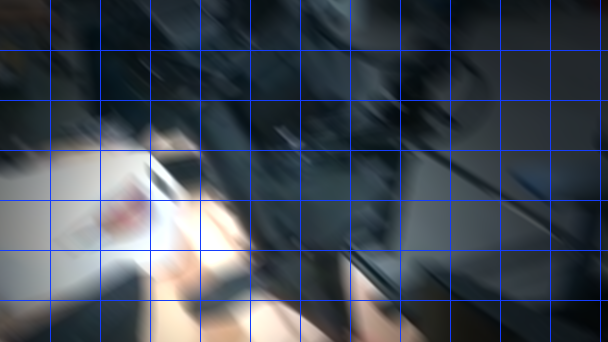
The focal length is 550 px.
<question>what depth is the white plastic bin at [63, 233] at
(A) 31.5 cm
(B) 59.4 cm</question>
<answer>B</answer>
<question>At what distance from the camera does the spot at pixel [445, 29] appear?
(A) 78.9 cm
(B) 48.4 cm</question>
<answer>A</answer>
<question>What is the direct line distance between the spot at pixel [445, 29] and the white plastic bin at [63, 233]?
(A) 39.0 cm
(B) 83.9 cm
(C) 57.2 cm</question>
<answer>C</answer>
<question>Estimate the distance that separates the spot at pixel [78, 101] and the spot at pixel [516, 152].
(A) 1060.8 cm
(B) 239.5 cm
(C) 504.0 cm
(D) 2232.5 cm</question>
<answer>B</answer>
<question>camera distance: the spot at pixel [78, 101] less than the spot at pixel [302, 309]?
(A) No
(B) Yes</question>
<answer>A</answer>
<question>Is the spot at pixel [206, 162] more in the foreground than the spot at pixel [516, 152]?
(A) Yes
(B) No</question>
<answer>A</answer>
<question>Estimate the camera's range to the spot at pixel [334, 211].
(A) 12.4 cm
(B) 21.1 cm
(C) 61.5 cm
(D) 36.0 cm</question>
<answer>D</answer>
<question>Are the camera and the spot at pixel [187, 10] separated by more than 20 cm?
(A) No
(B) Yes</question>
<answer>B</answer>
